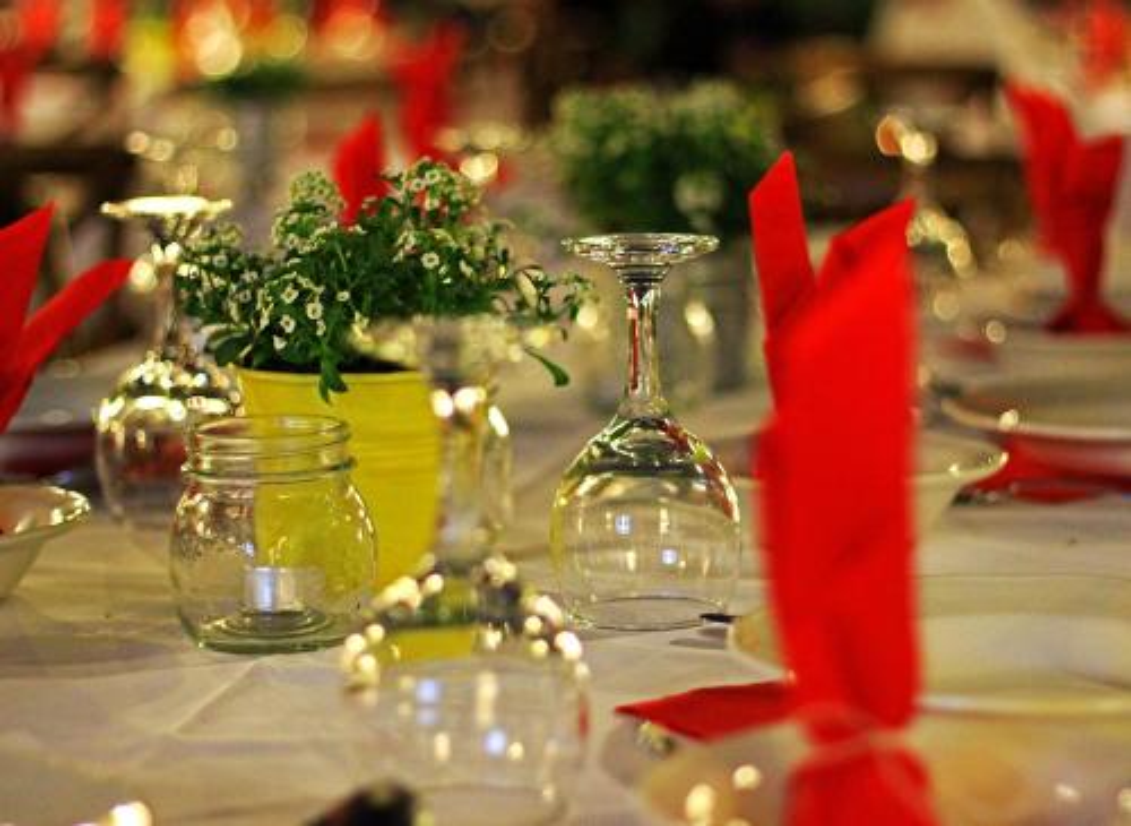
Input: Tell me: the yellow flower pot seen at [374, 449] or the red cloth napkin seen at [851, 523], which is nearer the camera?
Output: The red cloth napkin.
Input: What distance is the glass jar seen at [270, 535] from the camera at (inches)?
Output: 48.2 inches.
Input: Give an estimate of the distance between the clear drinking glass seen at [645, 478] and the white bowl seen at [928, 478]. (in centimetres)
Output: 14.9 centimetres.
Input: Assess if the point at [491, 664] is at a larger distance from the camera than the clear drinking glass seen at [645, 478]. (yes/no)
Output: No.
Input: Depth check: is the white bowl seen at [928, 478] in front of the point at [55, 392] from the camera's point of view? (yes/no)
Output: Yes.
